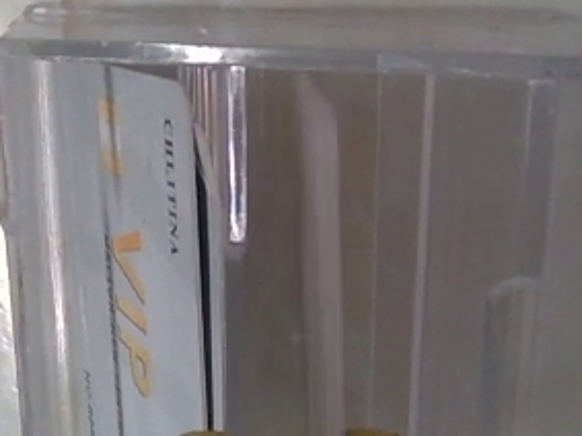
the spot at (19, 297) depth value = 161mm.
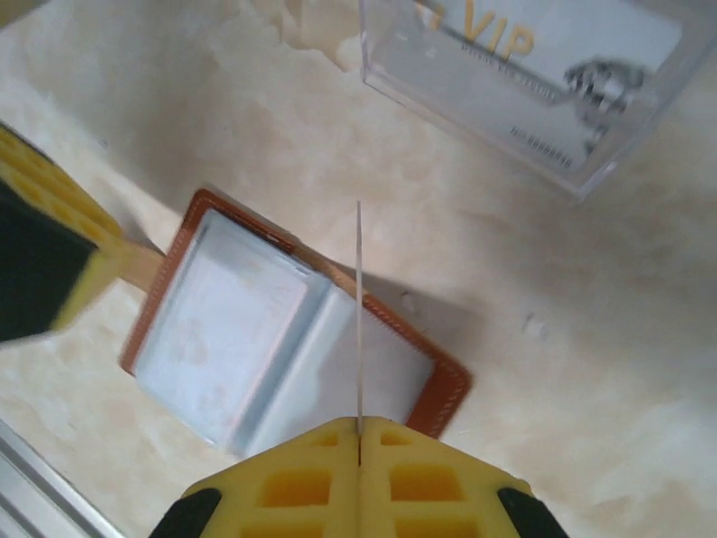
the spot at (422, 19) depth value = 159mm.
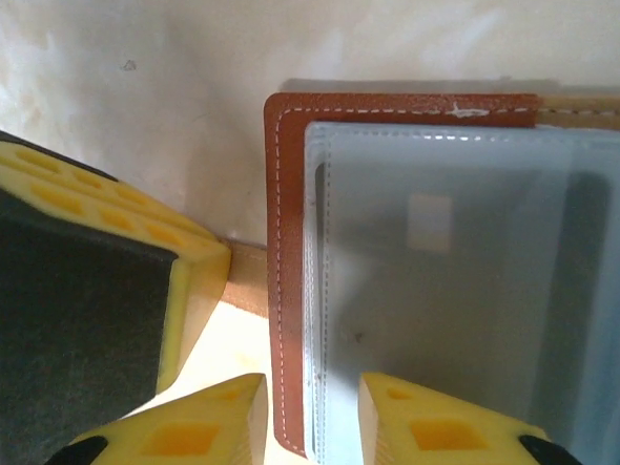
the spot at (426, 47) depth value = 80mm.
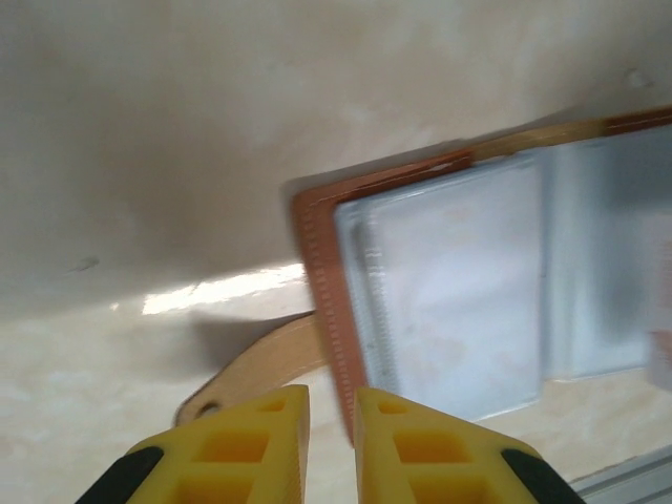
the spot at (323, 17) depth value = 105mm.
